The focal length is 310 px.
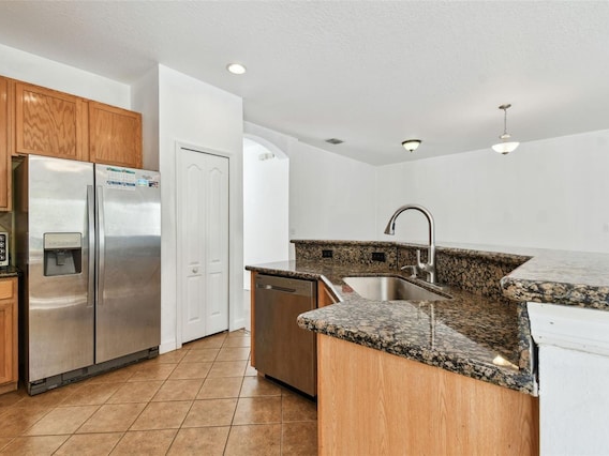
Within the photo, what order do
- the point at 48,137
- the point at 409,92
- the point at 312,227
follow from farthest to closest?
the point at 312,227
the point at 409,92
the point at 48,137

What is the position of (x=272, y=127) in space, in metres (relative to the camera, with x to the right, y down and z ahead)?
(-0.48, -1.49, 4.59)

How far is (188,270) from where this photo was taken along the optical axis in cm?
299

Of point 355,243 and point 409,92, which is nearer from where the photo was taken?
point 355,243

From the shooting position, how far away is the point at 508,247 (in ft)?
6.04

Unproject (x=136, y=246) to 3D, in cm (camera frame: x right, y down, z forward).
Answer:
(-138, 15, 251)

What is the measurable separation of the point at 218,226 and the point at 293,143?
8.00 feet

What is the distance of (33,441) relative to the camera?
162 cm

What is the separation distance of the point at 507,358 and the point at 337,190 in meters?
5.49

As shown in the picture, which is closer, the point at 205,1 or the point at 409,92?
the point at 205,1

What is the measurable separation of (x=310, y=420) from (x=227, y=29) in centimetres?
271

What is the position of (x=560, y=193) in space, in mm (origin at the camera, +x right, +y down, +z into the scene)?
(4155, -567, 5112)

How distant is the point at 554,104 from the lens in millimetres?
3690

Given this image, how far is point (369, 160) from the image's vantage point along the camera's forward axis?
669 cm

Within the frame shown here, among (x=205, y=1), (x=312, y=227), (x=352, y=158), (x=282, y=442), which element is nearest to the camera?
(x=282, y=442)

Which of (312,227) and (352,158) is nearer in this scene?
(312,227)

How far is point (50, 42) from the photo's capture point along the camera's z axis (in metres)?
2.42

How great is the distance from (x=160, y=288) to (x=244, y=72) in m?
2.14

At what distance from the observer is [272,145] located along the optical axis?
4.73m

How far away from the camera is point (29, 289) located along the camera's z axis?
203 cm

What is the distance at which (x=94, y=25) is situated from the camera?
220 cm

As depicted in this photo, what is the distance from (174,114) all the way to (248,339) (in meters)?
2.33

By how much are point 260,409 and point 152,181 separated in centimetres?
197
